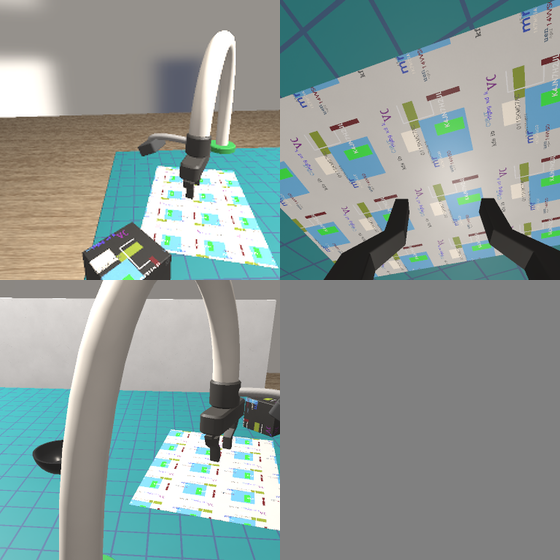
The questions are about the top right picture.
How much higher or lower than the tool line is the sheet of paper, as seen by the wrist camera? Reply in plain English.
Answer: Target offset 3.7 centimeters up.
what's the side-to-side gap from the fingers to the sheet of paper
Reply in plain English.
Answer: Best guess: 0.9 centimeters to the right.
Would the gripper still be short of the sheet of paper after advancing 1.1 centimeters in the direction it points? Return a boolean.
Answer: true
